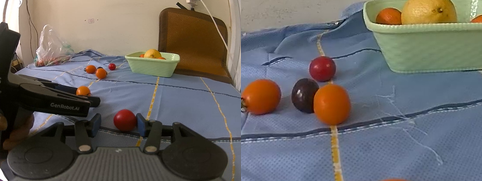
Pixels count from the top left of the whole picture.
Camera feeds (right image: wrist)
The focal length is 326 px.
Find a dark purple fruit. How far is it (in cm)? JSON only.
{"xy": [304, 94], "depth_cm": 24.1}
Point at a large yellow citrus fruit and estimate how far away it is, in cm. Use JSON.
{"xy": [430, 7], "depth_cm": 34.6}
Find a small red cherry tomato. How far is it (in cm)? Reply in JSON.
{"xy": [322, 68], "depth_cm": 29.4}
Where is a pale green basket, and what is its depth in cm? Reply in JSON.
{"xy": [445, 49], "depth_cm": 30.6}
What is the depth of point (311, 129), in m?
0.228
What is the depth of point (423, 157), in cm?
20.5
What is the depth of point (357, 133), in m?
0.225
